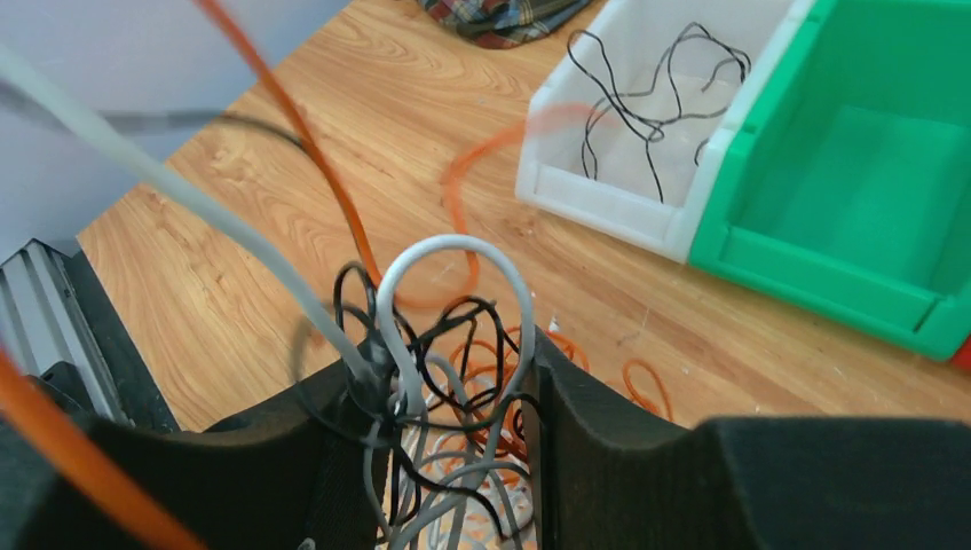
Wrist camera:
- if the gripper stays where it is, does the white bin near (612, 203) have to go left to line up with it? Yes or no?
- yes
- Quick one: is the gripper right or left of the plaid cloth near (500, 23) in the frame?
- left
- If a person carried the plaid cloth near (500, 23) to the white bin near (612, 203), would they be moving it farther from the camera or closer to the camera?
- closer
